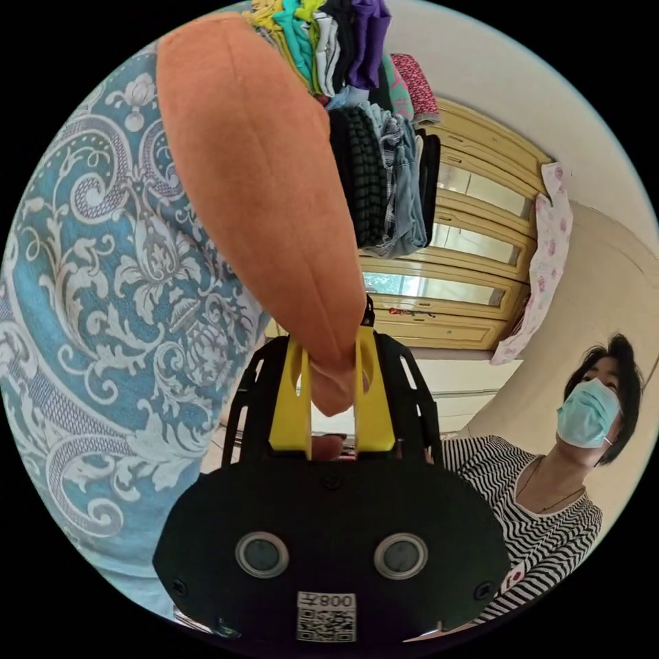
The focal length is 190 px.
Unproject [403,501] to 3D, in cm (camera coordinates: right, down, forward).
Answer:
(2.0, 4.7, 4.1)

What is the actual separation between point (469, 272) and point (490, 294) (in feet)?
1.279

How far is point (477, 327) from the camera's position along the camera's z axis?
1701 mm

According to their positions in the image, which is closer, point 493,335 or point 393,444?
point 393,444

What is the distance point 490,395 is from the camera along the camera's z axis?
219.7 centimetres

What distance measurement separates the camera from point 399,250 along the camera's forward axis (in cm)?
56.7

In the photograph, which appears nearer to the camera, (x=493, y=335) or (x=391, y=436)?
(x=391, y=436)

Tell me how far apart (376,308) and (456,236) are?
917mm

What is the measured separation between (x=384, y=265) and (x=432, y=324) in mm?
788

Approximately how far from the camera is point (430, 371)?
2043 millimetres

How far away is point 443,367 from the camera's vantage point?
198.6cm

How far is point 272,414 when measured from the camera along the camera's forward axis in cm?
7.2

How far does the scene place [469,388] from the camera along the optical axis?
7.098 ft

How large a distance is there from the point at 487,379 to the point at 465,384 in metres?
0.335

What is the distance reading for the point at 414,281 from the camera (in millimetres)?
1510

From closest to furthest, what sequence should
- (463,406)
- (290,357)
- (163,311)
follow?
(290,357)
(163,311)
(463,406)

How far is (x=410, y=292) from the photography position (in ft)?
5.196

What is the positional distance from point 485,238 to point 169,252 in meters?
1.869

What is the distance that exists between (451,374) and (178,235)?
2.520 meters

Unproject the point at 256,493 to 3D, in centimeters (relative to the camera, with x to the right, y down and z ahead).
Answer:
(-2.2, 4.5, 4.3)

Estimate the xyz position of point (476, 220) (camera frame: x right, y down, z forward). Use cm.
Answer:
(109.4, -88.2, 106.6)

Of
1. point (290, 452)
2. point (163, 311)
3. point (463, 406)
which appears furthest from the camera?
point (463, 406)
